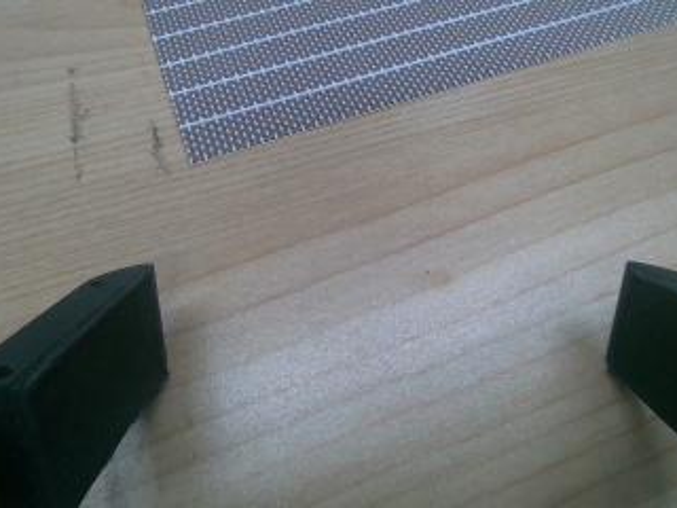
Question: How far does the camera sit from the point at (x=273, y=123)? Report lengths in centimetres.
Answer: About 12.9cm.

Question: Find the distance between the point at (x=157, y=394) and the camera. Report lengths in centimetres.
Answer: About 9.9cm.

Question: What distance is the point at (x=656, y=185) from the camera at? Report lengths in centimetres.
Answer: About 11.8cm.

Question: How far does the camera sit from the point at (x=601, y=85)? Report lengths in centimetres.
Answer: About 13.3cm.

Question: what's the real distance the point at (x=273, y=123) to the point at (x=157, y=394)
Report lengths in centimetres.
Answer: About 7.6cm.

